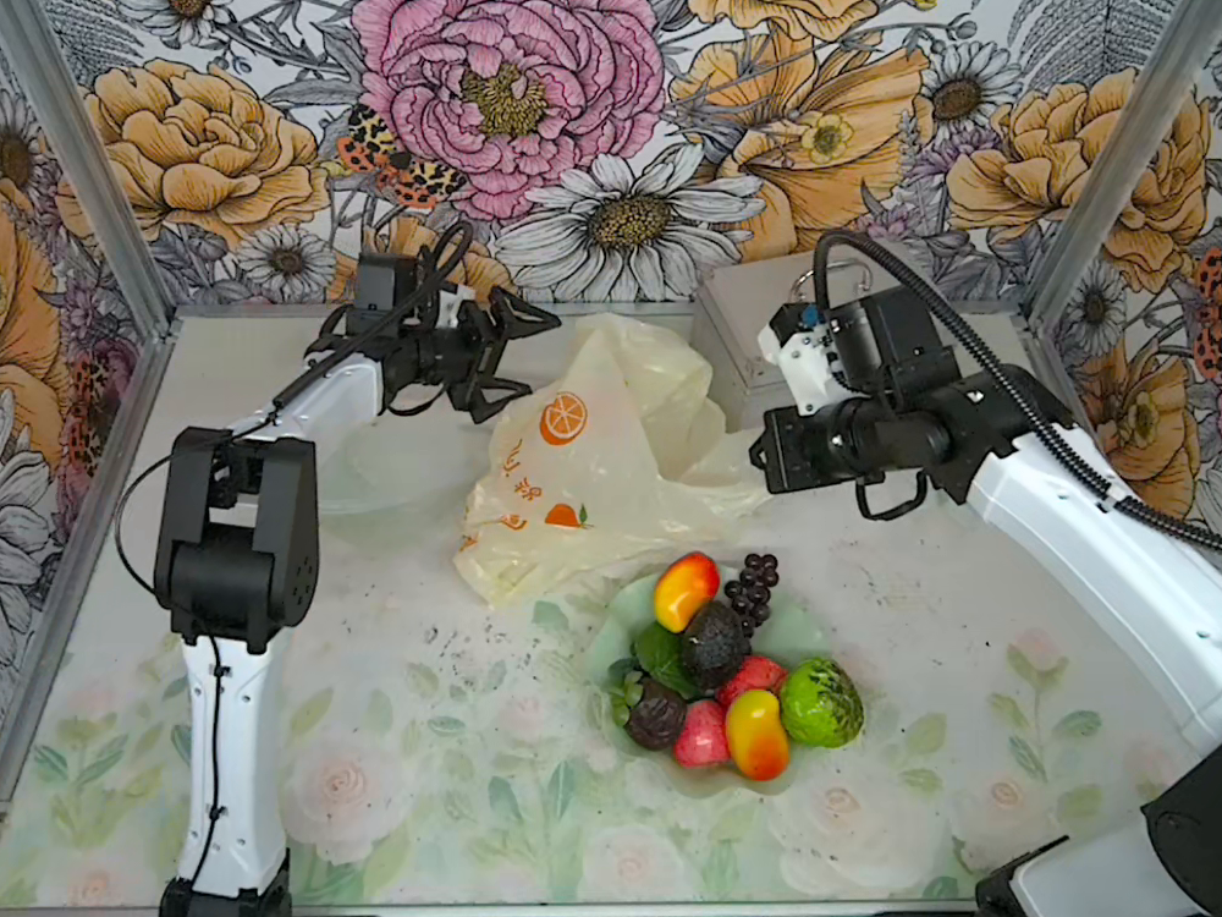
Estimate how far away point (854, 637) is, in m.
0.945
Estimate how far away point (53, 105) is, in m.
1.015
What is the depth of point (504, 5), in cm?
97.4
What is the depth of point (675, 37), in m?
0.998
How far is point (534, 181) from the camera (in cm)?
113.7
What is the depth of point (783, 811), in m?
0.835
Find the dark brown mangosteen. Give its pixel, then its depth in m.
(656, 719), 0.808 m
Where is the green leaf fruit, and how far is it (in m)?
(660, 652), 0.864 m
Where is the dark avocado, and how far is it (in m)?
(719, 638), 0.830 m
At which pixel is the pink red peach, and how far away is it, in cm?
(702, 741), 81.5 cm
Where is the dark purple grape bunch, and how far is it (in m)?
(749, 593), 0.905 m
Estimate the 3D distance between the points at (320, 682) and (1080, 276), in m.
1.053
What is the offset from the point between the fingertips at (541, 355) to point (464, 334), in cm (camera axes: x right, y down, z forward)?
-7.6, -1.8, -6.8
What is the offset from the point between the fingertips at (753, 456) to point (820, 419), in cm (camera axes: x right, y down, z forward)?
2.8, -3.6, -11.6
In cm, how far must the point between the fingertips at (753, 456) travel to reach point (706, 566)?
13.9
